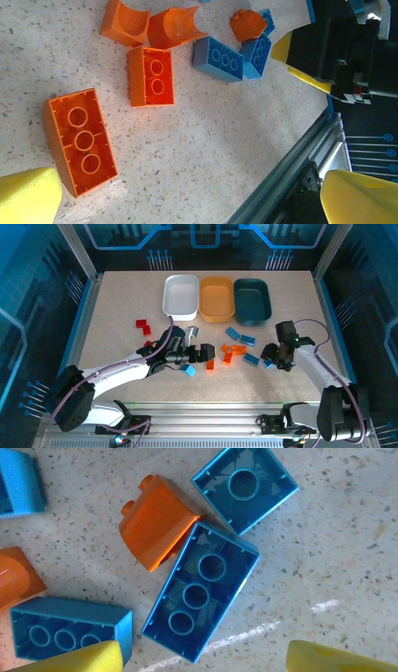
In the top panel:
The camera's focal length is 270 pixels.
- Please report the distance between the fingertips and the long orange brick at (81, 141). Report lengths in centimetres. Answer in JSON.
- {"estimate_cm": 10.7}
